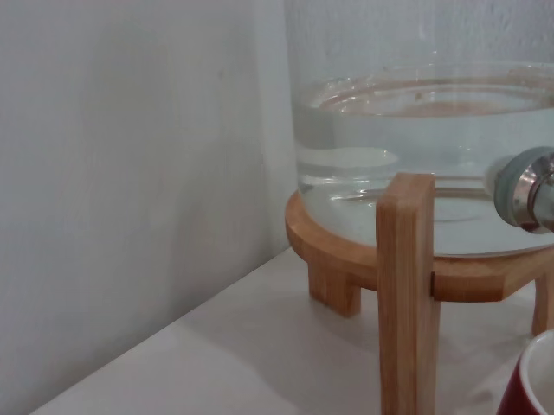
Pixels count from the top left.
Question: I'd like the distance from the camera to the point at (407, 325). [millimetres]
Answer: 195

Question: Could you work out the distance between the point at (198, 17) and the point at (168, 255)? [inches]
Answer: 6.3

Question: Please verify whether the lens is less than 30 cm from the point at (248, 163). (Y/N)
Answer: N

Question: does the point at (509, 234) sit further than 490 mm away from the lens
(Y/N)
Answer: N

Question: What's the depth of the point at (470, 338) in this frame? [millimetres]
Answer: 330

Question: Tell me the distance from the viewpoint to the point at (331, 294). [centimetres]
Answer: 36.5

